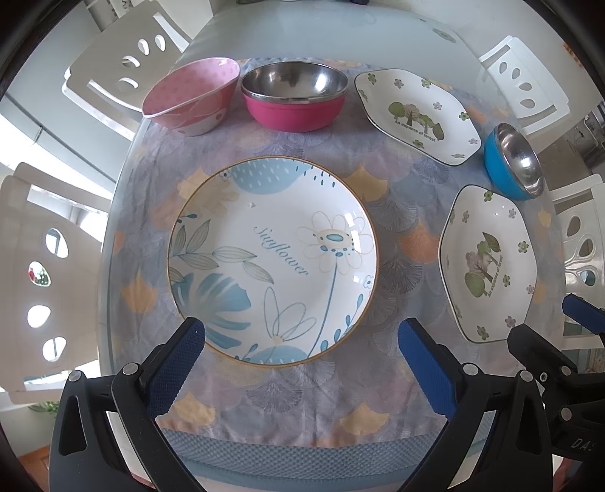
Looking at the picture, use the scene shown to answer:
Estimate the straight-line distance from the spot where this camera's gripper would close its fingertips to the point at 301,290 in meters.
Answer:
0.067

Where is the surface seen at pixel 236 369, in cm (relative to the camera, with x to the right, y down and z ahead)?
(-5.8, 10.8, 18.8)

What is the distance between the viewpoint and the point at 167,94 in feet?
0.667

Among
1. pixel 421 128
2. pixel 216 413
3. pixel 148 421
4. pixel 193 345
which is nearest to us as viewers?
pixel 148 421

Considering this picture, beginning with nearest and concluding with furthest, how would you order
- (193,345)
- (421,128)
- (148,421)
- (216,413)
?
(148,421) → (193,345) → (216,413) → (421,128)

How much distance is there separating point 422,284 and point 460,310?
5.0 centimetres

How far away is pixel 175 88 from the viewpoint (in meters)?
0.207

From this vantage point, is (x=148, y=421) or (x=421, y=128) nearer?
(x=148, y=421)

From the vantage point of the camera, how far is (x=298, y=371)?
18.8 centimetres

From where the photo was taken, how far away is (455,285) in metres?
0.188

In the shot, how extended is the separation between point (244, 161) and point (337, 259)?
0.122 m

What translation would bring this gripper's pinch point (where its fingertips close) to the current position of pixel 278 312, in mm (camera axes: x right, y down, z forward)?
(-18, 16, 63)

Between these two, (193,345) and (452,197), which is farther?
(452,197)

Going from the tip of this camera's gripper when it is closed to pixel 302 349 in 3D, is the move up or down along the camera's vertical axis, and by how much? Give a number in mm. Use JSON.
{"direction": "down", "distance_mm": 43}

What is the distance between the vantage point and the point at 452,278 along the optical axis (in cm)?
18.9

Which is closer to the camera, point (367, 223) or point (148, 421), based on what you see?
point (148, 421)

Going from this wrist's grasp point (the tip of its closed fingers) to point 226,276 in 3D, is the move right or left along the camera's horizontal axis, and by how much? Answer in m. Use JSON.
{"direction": "left", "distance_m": 0.064}

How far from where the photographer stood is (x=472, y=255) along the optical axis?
0.194 meters

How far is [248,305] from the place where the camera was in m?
0.193

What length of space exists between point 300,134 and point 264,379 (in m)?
0.248

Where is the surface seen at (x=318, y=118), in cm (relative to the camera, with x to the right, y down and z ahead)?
(1.8, -12.6, 19.3)

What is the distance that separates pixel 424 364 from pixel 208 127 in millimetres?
282

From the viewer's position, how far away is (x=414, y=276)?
0.669 feet

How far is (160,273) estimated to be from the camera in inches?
7.86

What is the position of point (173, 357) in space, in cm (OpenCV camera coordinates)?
(-4.8, 4.0, 7.2)

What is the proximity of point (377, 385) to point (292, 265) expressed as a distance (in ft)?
0.461

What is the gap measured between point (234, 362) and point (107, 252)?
0.648 ft
